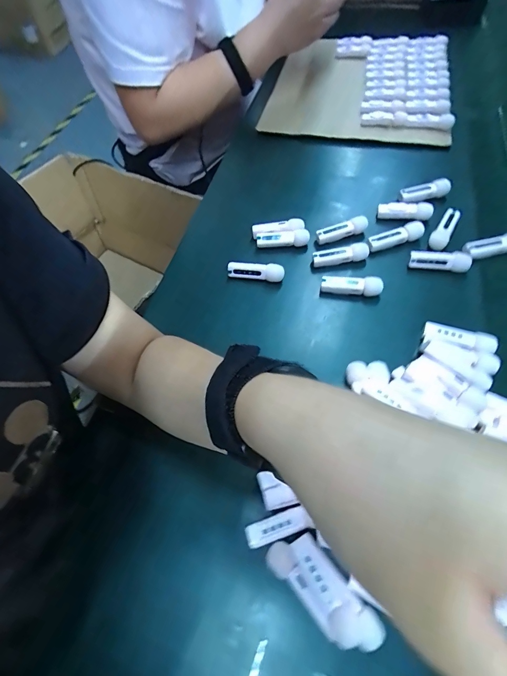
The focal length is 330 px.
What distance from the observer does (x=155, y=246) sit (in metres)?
0.73

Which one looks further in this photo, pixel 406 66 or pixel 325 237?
pixel 406 66

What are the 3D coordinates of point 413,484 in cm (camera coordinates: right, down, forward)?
(3.9, 3.6, 8.2)

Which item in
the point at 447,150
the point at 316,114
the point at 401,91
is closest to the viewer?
the point at 447,150

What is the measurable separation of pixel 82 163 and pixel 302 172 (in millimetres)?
456

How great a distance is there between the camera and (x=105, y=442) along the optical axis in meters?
0.28

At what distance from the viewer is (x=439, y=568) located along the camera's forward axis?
0.08 meters

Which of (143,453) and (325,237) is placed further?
(325,237)

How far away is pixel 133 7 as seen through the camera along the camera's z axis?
41.7cm

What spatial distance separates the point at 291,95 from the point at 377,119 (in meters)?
0.32

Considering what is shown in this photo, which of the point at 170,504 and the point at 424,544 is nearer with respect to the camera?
the point at 424,544

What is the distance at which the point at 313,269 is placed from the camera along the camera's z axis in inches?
15.78

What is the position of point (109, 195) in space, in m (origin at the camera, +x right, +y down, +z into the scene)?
(-0.303, -0.299, 0.700)

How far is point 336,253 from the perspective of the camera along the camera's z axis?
380 mm

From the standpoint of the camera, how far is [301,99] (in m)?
0.73

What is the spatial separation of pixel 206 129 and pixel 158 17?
0.611 feet

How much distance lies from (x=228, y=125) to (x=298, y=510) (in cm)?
60.6

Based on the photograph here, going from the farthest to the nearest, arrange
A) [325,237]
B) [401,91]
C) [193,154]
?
[193,154] > [401,91] > [325,237]

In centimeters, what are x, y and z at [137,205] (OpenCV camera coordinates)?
(-24.4, -27.9, 69.9)

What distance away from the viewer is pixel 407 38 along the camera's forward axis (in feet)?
2.07

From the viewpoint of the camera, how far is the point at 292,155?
20.49 inches

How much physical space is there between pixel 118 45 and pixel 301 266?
0.38m

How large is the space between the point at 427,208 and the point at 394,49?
440mm
